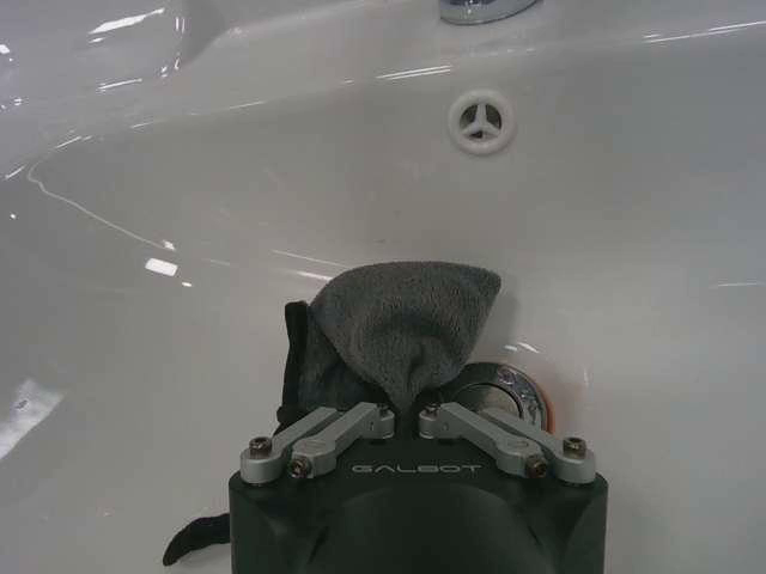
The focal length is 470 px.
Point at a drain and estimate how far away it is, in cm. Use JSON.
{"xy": [482, 124], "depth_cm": 19.6}
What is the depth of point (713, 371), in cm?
19.5
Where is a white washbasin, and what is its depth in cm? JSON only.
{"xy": [187, 200], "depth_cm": 26.1}
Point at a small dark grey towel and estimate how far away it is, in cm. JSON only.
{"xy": [391, 328], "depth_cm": 17.4}
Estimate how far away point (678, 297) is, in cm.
20.5
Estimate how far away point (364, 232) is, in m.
0.24
